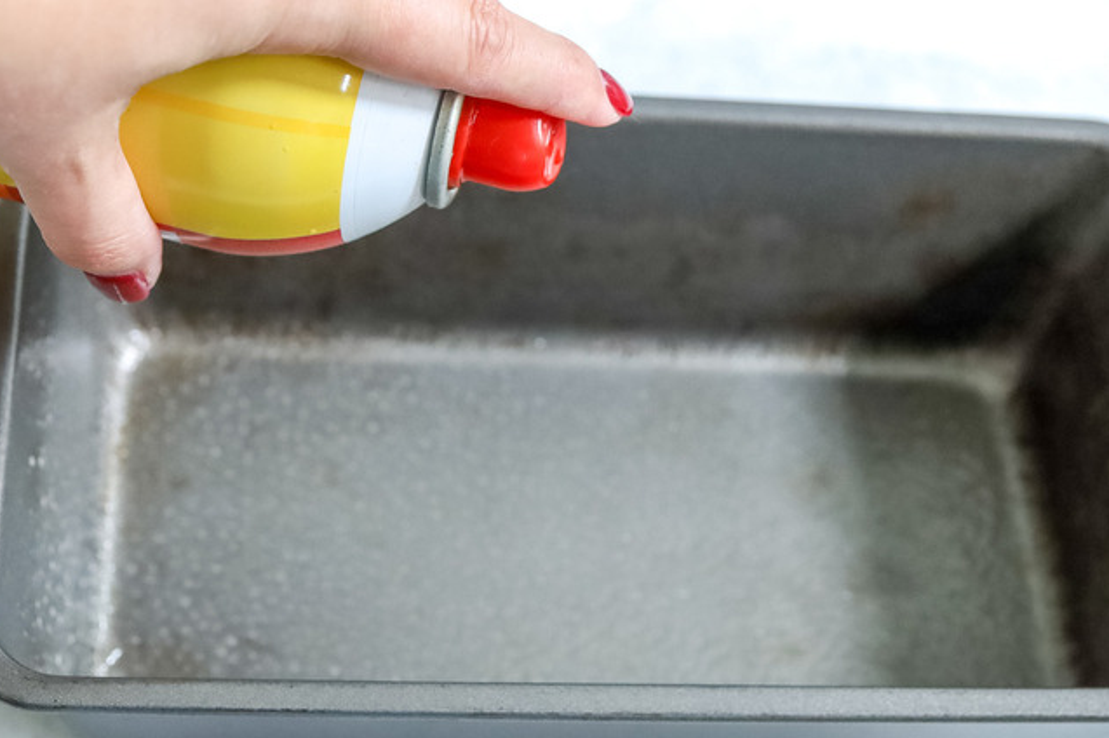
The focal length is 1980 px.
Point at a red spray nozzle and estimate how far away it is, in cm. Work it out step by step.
Position in the image: (505, 147)
Endpoints: (453, 143), (564, 150)
Apparent span = sqrt((564 - 453)^2 + (150 - 143)^2) = 111 px
Physical span ≈ 2.4 cm
Distance = focal length * physical span / apparent span = 1980 * 2.4 / 111 = 42.8 cm
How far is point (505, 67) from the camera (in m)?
0.408
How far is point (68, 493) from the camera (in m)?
0.537
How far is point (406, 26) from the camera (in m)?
0.392
